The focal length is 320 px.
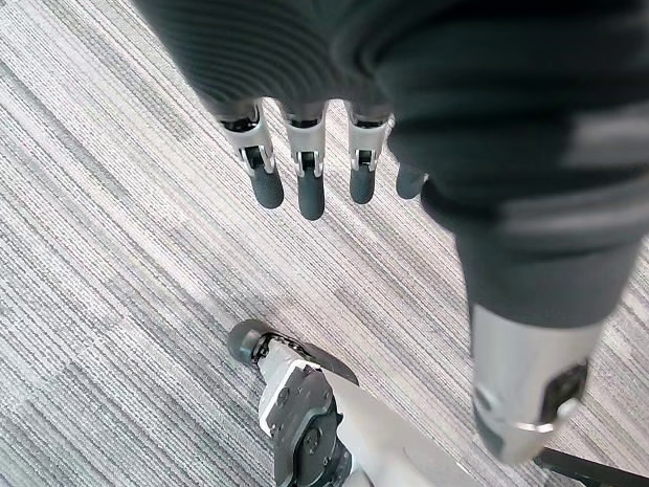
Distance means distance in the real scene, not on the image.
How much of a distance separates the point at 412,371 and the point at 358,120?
44.3 centimetres

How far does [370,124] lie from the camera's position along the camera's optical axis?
13.2 centimetres

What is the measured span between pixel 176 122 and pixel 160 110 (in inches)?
1.17

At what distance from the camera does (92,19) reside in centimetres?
52.7

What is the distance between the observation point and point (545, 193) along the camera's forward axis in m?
0.04

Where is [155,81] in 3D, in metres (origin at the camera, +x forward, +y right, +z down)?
(0.529, -0.270, -0.259)

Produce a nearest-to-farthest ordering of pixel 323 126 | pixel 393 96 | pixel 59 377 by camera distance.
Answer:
pixel 393 96 < pixel 323 126 < pixel 59 377

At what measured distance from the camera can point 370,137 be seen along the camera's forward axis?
14.2 centimetres

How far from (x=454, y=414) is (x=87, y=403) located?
20.20 inches

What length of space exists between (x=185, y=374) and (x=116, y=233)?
0.23m

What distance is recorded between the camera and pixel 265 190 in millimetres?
161

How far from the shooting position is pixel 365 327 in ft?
1.59

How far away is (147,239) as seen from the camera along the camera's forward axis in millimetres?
477

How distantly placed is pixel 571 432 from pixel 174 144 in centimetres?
78.8

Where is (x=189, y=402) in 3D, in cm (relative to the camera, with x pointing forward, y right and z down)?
(42.7, -18.1, 21.5)

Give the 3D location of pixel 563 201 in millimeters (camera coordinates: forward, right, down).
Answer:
(41, 32, -6)

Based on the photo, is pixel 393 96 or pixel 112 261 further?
pixel 112 261

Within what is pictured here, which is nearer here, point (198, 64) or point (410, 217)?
point (198, 64)

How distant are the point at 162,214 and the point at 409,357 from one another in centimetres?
43.7

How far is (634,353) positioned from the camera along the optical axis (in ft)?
1.80

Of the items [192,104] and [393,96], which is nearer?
[393,96]

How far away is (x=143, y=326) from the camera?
44.7 cm

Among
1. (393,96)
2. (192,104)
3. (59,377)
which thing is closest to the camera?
(393,96)
